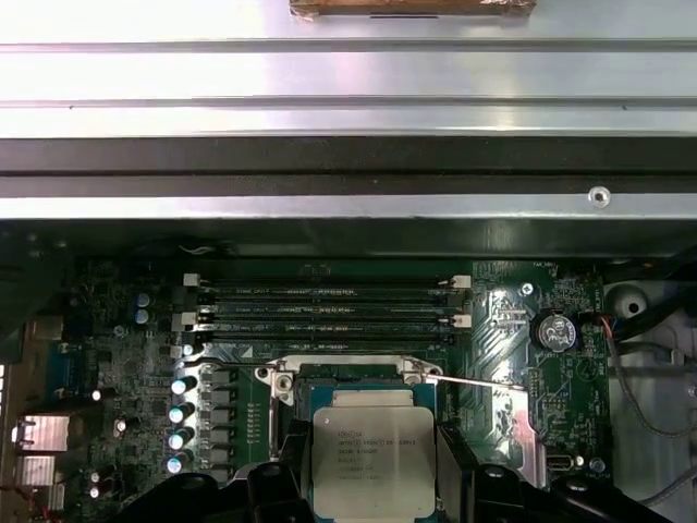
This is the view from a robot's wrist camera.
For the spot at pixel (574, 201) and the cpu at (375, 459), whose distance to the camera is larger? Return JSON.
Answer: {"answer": "cpu at (375, 459)"}
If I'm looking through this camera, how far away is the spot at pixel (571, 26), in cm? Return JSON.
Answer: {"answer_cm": 27.8}
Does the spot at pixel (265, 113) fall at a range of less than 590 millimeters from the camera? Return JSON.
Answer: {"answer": true}
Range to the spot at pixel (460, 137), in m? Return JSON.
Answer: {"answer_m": 0.095}
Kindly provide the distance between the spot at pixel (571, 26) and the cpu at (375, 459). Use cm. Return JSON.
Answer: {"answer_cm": 29.2}
